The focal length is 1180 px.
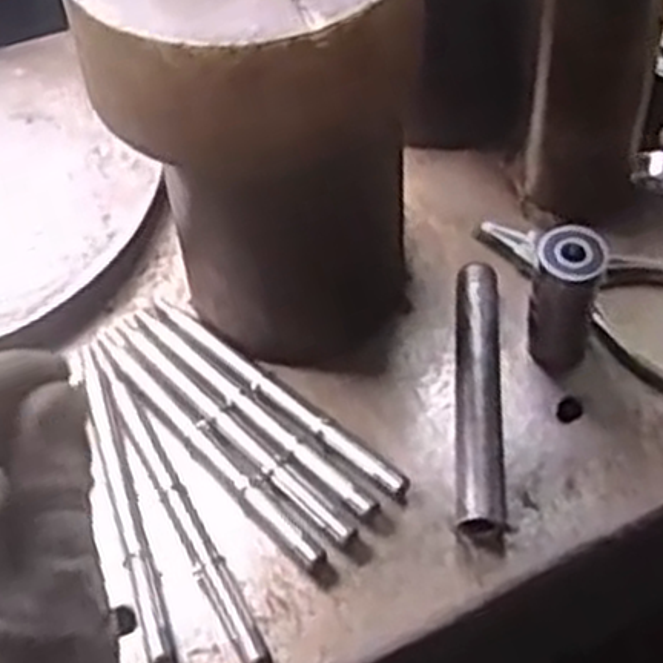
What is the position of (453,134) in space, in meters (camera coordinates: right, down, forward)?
(0.070, -0.113, 0.668)

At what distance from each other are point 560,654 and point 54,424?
69.0cm

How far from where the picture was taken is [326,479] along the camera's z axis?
1.790ft

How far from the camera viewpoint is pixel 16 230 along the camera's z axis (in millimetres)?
626

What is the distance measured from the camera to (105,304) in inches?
24.48

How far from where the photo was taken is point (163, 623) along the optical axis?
0.516 m

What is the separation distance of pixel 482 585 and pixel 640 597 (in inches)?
18.84

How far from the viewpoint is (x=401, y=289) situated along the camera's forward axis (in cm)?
61.2

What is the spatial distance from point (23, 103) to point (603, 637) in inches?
23.79

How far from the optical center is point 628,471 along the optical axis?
552mm

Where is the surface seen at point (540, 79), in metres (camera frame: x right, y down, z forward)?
(0.106, -0.128, 0.588)

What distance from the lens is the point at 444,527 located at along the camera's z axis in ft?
1.789

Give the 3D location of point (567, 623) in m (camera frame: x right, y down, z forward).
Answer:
(0.183, 0.224, 0.959)

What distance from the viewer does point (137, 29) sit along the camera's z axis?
0.416m

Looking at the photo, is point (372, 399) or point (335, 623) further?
point (372, 399)

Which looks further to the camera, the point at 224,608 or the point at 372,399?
the point at 372,399

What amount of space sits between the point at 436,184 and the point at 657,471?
7.93 inches

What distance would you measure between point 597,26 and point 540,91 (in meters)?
0.054

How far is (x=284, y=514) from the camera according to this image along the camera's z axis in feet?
1.766

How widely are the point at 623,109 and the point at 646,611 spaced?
0.502m
